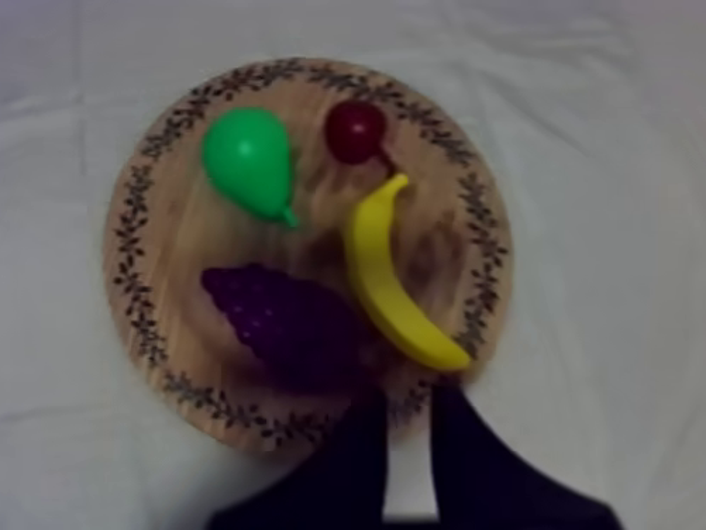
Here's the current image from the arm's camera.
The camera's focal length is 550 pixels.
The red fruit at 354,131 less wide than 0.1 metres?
Yes.

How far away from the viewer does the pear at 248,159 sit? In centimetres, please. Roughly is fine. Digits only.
34

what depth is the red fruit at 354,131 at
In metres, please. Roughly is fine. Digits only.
0.37

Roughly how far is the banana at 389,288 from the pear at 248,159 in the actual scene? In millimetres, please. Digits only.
126

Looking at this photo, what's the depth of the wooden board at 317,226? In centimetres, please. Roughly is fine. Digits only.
39

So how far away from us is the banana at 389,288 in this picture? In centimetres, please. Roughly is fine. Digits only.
36

